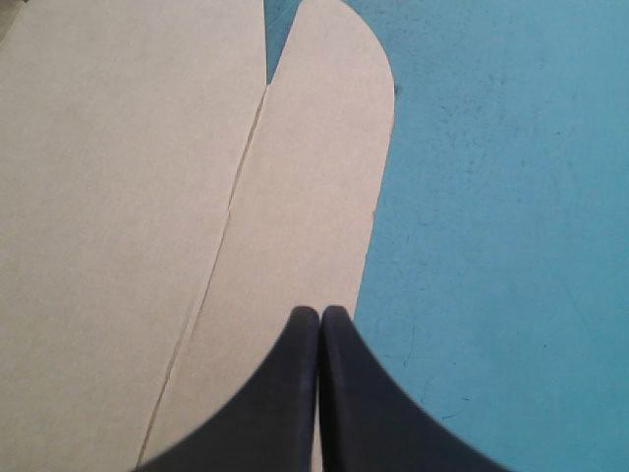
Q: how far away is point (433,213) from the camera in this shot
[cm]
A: 35.1 cm
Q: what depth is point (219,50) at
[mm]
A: 364 mm
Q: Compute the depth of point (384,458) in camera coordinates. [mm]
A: 62 mm
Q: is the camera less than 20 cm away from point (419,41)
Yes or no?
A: No
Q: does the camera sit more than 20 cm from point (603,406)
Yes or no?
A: Yes
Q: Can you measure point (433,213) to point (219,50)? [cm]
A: 19.9 cm
